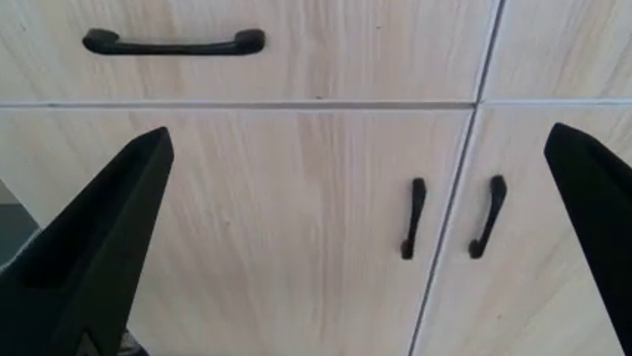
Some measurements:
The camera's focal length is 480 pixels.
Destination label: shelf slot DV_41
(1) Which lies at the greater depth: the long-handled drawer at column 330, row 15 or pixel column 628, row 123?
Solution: pixel column 628, row 123
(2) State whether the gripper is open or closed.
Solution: The gripper is open.
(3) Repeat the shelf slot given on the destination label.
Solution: Shelf slot DV_41
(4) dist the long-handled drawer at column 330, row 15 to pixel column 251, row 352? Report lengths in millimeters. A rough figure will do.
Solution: 798
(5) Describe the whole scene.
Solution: A light wood-grain cabinet fills most of the view, with a drawer front at the upper left that has a horizontal black handle. Below it, two neighbouring doors have upright black handles on either side of the gap between them. Two dark gripper fingers reach in from the left and right edges.
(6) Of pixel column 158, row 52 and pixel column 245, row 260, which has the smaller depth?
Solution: pixel column 158, row 52
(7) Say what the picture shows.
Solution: The picture shows the front of a light wood-grain cabinet with black handles, seen between two dark gripper fingers.
